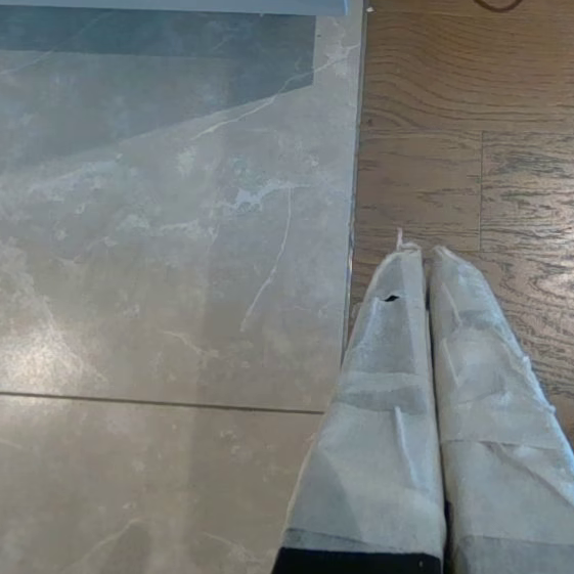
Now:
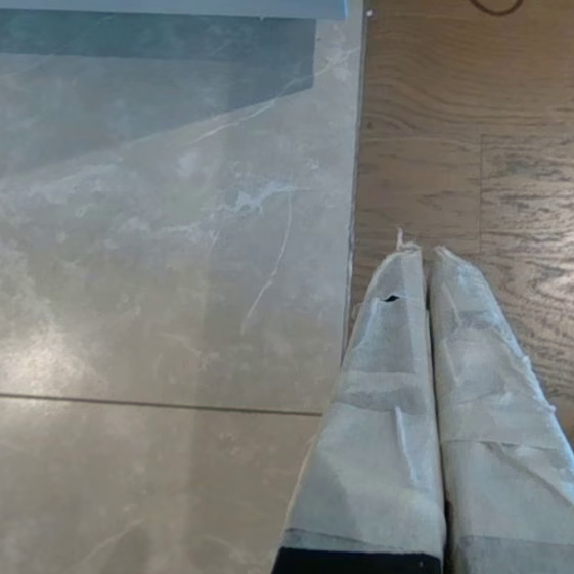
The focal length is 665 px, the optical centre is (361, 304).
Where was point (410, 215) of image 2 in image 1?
[411, 212]
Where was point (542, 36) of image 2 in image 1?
[543, 32]
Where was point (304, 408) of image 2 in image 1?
[304, 406]
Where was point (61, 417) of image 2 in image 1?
[61, 415]
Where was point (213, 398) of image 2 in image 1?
[213, 396]
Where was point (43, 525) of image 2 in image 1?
[43, 523]
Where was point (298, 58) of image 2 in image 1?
[298, 55]
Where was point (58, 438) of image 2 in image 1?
[58, 436]
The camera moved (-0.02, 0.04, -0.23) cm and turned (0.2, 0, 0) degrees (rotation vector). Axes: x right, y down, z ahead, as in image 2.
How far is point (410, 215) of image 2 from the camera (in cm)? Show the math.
In image 1: (411, 212)
Lens distortion: small
Corrected for the turn = (411, 212) rotated by (-0.2, 0, 0) degrees = (411, 214)
Shift in x = 411 − 410 = 1 px, too small to triangulate
Depth ≈ 68.8 cm
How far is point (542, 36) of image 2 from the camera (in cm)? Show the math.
In image 1: (543, 32)
Lens distortion: small
Corrected for the turn = (543, 32) rotated by (-0.2, 0, 0) degrees = (543, 35)
Shift in x = 543 − 542 = 1 px, too small to triangulate
Depth ≈ 71.5 cm
